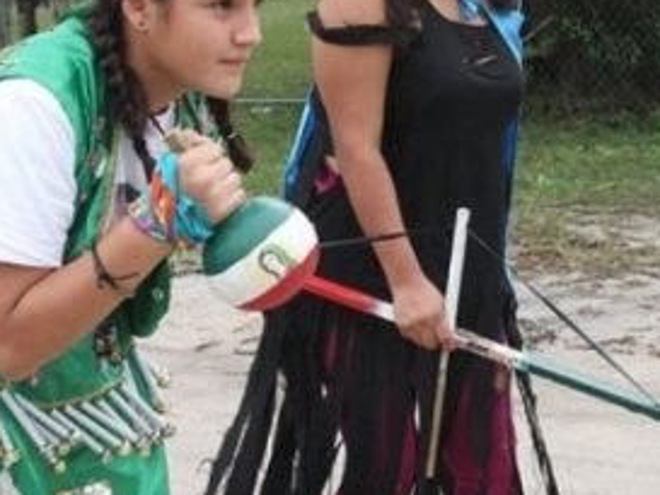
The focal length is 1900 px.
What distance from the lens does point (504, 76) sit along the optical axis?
367 centimetres

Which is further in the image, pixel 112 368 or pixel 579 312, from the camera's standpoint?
pixel 579 312

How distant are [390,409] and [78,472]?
122 cm

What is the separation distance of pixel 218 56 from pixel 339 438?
1467 mm

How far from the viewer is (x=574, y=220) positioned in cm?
1013

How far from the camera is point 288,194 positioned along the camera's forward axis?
3943 millimetres

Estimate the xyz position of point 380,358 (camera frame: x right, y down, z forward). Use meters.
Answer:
(0.10, 0.22, 3.80)

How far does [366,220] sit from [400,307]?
181 mm

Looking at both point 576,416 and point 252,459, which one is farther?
point 576,416

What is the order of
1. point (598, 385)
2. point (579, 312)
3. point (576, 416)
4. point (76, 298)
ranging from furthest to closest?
point (579, 312) > point (576, 416) > point (598, 385) > point (76, 298)

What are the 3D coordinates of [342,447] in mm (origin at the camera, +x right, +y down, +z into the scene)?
(25, 405, 3866)

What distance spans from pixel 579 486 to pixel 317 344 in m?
1.81

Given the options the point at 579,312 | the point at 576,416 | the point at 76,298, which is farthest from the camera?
the point at 579,312

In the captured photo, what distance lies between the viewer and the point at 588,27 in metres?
14.5

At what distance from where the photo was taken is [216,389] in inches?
266

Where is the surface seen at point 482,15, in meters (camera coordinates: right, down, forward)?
(0.30, -0.46, 3.73)

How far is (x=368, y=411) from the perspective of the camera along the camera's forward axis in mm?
3805

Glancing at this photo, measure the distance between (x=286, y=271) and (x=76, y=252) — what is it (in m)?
0.28

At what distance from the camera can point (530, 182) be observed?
38.4 ft

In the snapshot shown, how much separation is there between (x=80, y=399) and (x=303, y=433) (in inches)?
49.5

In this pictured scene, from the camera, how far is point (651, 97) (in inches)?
572

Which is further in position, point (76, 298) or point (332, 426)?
point (332, 426)

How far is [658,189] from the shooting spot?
1121cm
